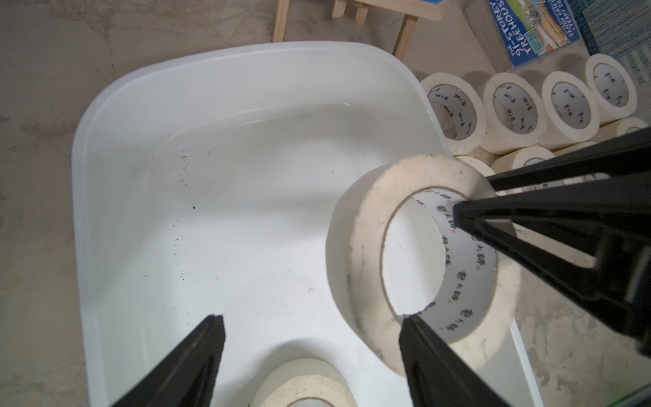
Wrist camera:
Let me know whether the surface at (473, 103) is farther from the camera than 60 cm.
Nope
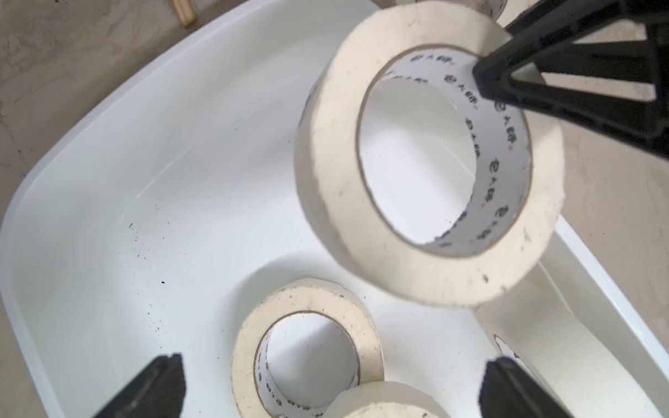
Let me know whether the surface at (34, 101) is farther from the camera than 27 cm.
Yep
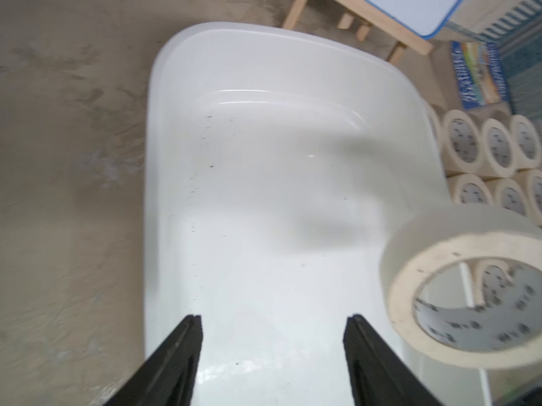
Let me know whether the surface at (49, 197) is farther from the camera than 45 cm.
Nope
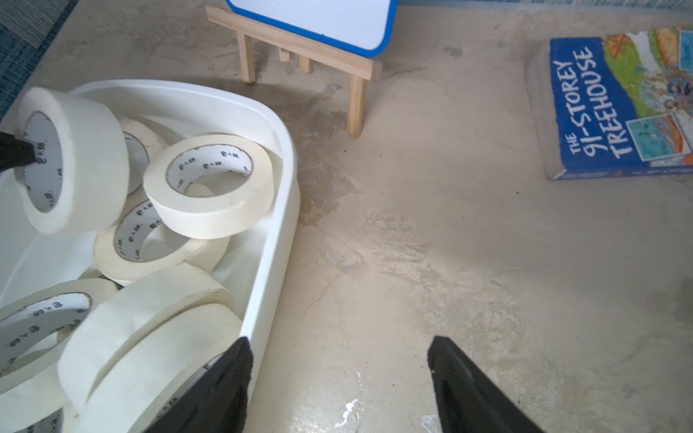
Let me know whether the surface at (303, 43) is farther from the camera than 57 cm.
Nope
